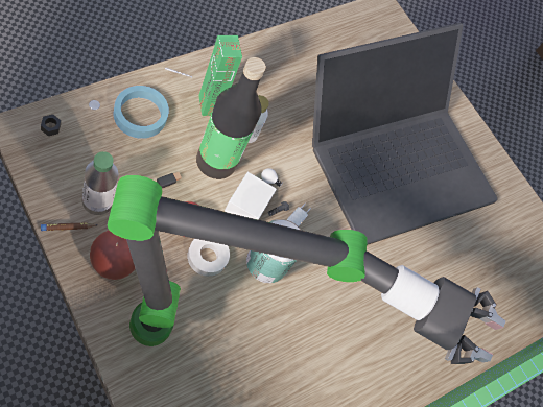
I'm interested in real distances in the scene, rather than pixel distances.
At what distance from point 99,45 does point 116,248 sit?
4.463 ft

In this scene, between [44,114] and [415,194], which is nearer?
[44,114]

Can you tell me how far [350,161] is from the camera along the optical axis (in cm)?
146.0

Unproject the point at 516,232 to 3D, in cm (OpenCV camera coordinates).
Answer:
(46.1, 5.3, 150.1)

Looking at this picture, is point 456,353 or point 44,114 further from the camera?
point 44,114

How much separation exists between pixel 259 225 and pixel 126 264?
0.333 meters

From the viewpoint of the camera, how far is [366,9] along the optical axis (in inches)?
65.07

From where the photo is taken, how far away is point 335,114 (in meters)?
1.430

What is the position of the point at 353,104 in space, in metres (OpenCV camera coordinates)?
(0.152, -0.183, 1.438)

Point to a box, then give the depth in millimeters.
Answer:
[251,197], 1340 millimeters

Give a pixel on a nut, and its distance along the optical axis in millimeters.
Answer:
(50, 120), 1340 millimeters

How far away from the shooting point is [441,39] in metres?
1.452

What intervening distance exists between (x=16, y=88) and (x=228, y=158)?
1.199 meters

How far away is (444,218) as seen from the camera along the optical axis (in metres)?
1.461

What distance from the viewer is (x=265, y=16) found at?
261.9cm

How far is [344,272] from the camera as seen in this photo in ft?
3.492

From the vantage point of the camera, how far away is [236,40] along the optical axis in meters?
1.290

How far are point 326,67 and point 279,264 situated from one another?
0.366 meters
